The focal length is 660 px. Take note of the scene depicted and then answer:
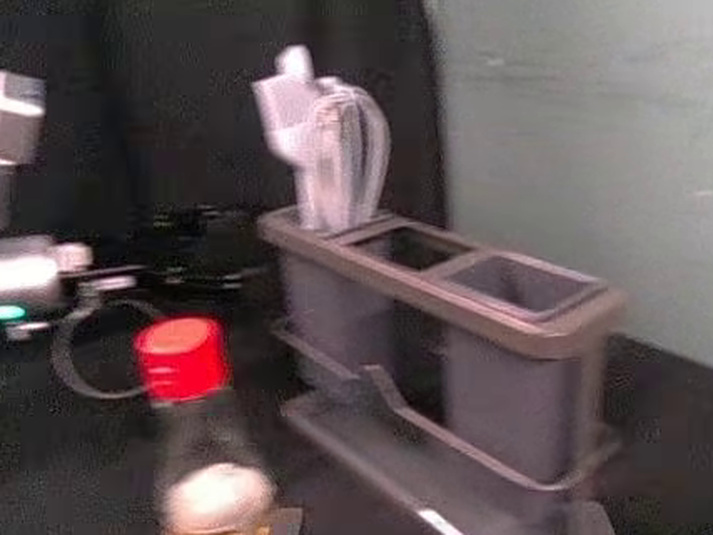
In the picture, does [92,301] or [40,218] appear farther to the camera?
[40,218]

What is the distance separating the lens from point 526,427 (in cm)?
30.1

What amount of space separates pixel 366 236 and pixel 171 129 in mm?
665

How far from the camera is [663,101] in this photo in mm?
779

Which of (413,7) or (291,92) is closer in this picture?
(291,92)

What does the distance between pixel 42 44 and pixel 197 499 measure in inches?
29.08

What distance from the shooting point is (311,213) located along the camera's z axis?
430mm

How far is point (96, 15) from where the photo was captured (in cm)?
86.3

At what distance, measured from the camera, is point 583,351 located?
0.291 metres

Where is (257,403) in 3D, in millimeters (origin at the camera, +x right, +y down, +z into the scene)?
(-76, 107, 517)

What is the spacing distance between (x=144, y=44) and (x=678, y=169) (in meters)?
0.714

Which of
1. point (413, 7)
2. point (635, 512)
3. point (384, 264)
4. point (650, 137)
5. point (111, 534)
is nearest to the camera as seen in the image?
point (384, 264)

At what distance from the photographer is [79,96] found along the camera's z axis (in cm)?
86.7

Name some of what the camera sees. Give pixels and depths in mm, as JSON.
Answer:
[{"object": "bottle", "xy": [206, 490], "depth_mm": 266}]

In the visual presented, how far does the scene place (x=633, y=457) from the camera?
42.0cm

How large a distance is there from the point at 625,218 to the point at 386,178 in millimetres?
396

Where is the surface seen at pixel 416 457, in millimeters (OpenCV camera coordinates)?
(40, 126, 433)

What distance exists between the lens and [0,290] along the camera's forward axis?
46.7 centimetres
